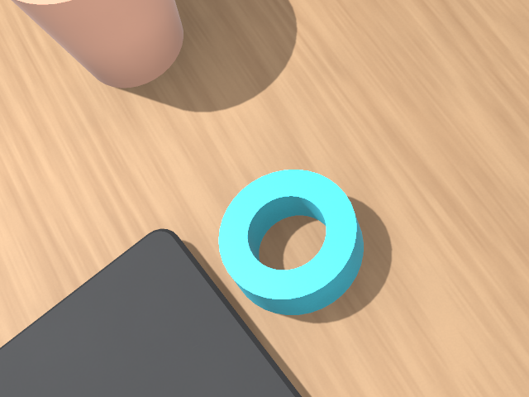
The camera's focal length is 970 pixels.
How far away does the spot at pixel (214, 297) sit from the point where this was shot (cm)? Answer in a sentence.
The distance between the lens and the spot at pixel (214, 297) is 39.0 cm.
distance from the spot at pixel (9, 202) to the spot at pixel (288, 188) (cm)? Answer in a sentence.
The direct distance between the spot at pixel (9, 202) and the spot at pixel (288, 188) works out to 13.8 cm.
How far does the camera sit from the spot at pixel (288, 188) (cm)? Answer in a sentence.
From the lens, the spot at pixel (288, 188) is about 39.5 cm away.
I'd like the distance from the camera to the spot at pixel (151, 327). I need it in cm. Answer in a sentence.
Relative to the camera, the spot at pixel (151, 327) sits at a depth of 39.1 cm.
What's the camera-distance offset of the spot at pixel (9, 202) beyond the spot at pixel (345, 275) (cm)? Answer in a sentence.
Relative to the camera, the spot at pixel (9, 202) is deeper than the spot at pixel (345, 275) by 6.8 cm.
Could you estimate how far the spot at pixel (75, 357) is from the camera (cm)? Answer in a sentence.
From where the picture was taken, the spot at pixel (75, 357) is about 39.3 cm away.
